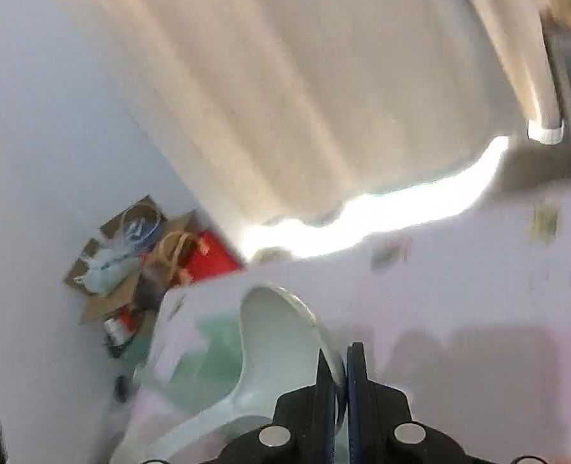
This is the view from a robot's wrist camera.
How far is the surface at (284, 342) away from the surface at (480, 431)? 22.5 centimeters
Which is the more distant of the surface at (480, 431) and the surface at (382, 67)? the surface at (382, 67)
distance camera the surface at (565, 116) 111.6 centimeters
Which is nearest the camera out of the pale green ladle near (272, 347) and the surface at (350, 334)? the pale green ladle near (272, 347)
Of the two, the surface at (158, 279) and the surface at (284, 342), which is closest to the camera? the surface at (284, 342)
